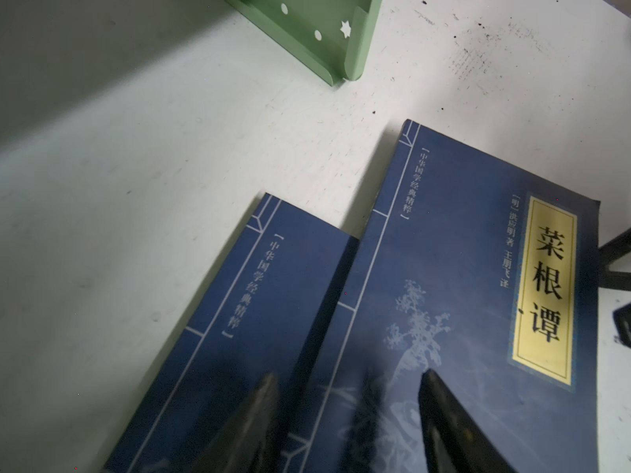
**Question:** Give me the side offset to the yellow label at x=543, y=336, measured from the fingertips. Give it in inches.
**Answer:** right 3.9in

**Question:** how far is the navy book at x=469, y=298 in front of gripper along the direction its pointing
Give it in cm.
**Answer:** 4.4cm

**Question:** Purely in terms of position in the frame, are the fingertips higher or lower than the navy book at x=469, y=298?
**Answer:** lower

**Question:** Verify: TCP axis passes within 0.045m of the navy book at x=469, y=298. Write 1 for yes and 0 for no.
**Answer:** 0

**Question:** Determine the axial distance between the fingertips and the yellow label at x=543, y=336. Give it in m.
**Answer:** 0.036m

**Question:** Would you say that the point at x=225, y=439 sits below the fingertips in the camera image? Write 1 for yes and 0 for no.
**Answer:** 1

